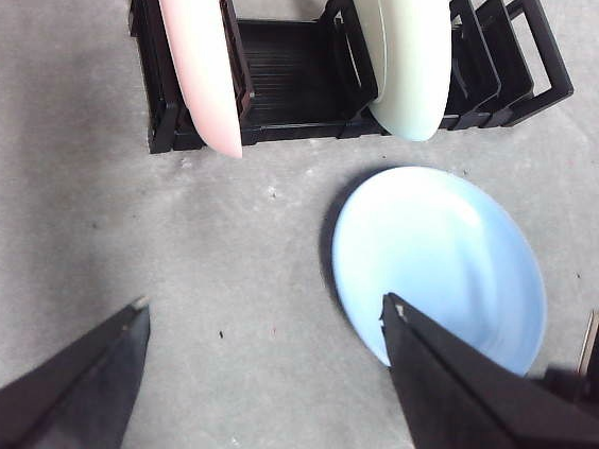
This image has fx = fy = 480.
[INFO] finger-to-blue plate at x=437, y=261 gap (meters): 0.37
[INFO] side offset from the jaws to the pale green plate at x=409, y=30 (meters; count left as positive): -0.09
[INFO] required lateral move for the pink plate at x=197, y=34: left
[INFO] the pink plate at x=197, y=34 vertical offset from gripper line, end-effector frame (meters; count down as positive): -0.06
[INFO] sideways offset of the black rack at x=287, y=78 from fingertips (meters; count left as positive): -0.02
[INFO] Gripper-view vertical move to the pale green plate at x=409, y=30: up
